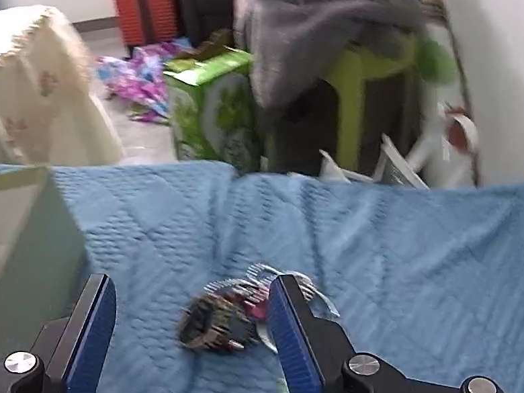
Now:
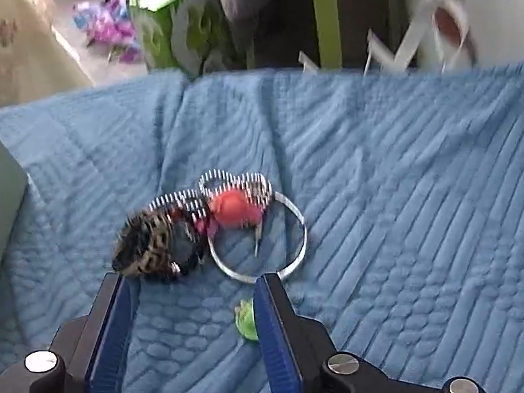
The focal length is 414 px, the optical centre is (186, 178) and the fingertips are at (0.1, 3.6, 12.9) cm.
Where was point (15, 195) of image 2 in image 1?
[74, 259]
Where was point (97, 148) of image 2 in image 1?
[155, 228]
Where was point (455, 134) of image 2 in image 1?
[458, 247]
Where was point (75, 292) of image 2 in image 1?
[139, 355]
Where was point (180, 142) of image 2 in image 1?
[232, 233]
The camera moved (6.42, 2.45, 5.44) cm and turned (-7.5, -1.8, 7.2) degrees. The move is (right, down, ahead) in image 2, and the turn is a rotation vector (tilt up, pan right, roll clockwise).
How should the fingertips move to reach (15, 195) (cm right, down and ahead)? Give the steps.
Same point in image 1: (74, 259)
Lens distortion: too large to triangulate
Depth ≈ 34.2 cm
Right of the camera ≈ -15.1 cm
Down from the camera ≈ 1.5 cm
Offset = (right, down, depth) − fingertips = (-15.1, 1.5, 34.2) − (0.1, 3.6, 12.9) = (-15.2, -2.1, 21.3) cm
Is that point where the fingertips would close? no
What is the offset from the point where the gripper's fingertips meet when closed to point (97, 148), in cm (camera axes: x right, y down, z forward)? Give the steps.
Same point in image 1: (155, 228)
Lens distortion: small
With the camera's turn undone = (155, 228) rotated by (7.5, 1.8, -7.2) degrees = (171, 176)
Parallax in x = 171 − 97 = 74 px
Pixels from centre = 171 − 186 = -15 px
Depth = (focal length × move right − pixels from centre × move ahead) / parallax = (414 × 6.42 − (-15) × 5.44) / 74 = (2657.88 − (-81.6)) / 74 = 2739.48 / 74 = 37.0 cm
Right of the camera = (x − centre x) × depth / focal length = (97 − 186) × 37.0 / 414 = -8.0 cm
Down from the camera = (y − centre y) × depth / focal length = (148 − 178) × 37.0 / 414 = -2.7 cm
Offset = (right, down, depth) − fingertips = (-8.0, -2.7, 37.0) − (0.1, 3.6, 12.9) = (-8.1, -6.3, 24.1) cm
Is that point where the fingertips would close? no
